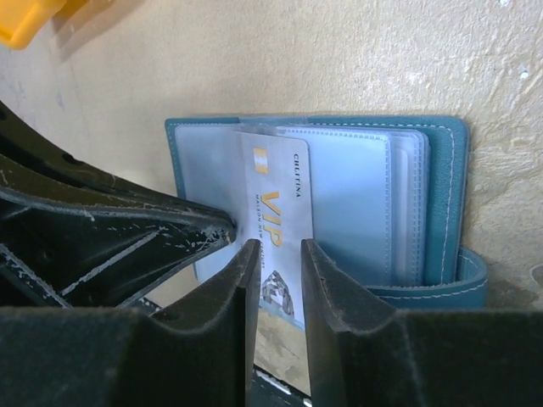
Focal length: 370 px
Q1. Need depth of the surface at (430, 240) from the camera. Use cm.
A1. 11.6

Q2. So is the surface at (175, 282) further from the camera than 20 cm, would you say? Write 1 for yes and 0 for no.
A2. 1

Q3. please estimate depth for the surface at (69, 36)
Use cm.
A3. 28.7

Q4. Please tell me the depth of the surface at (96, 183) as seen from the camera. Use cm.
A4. 16.5

